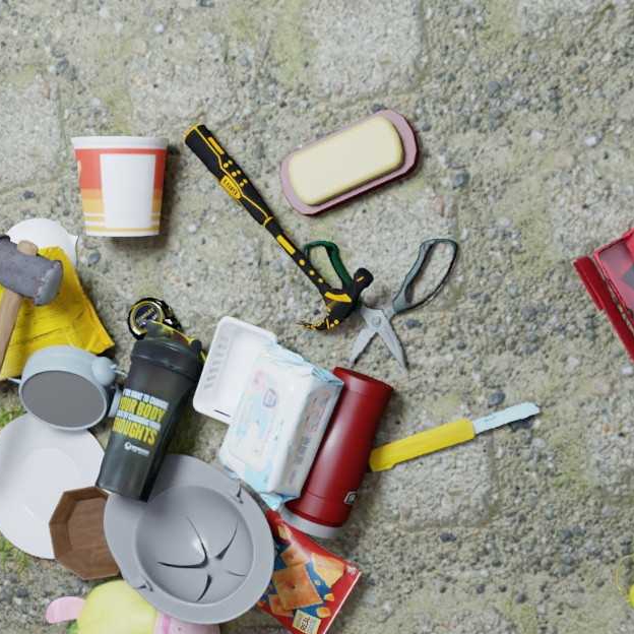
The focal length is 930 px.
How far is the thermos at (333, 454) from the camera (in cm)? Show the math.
Edge pixels: (367, 375), (306, 532)
Physical size across the line of sight: about 20.8 cm
Apparent size = sqrt((367 - 306)^2 + (532 - 375)^2) = 168 px
Depth = focal length * physical size / apparent size = 930 * 20.8 / 168 = 115.1 cm
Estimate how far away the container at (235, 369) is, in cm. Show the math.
Edge pixels: (250, 323), (211, 418)
Physical size across the line of sight: about 13.1 cm
Apparent size = sqrt((250 - 211)^2 + (418 - 323)^2) = 103 px
Depth = focal length * physical size / apparent size = 930 * 13.1 / 103 = 118.3 cm
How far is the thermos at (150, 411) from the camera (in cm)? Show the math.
Edge pixels: (176, 330), (121, 496)
Physical size across the line of sight: about 22.4 cm
Apparent size = sqrt((176 - 121)^2 + (496 - 330)^2) = 175 px
Depth = focal length * physical size / apparent size = 930 * 22.4 / 175 = 119.0 cm
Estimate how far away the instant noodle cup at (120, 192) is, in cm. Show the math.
Edge pixels: (119, 136), (119, 236)
Physical size across the line of sight: about 13.0 cm
Apparent size = 236 - 136 = 100 px
Depth = focal length * physical size / apparent size = 930 * 13.0 / 100 = 120.9 cm
